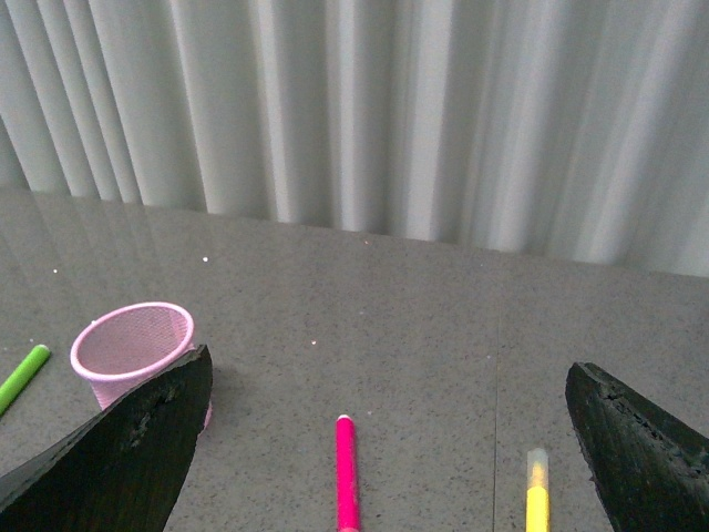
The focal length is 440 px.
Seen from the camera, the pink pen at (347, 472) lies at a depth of 34 cm.
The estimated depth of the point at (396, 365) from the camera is 45 cm.
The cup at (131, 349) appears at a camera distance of 38 cm.
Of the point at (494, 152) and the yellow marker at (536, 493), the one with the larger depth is the point at (494, 152).
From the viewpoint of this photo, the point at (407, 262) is 63 cm away.
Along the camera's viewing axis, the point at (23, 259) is 64 cm out.
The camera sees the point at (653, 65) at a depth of 51 cm.
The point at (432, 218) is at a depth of 67 cm.
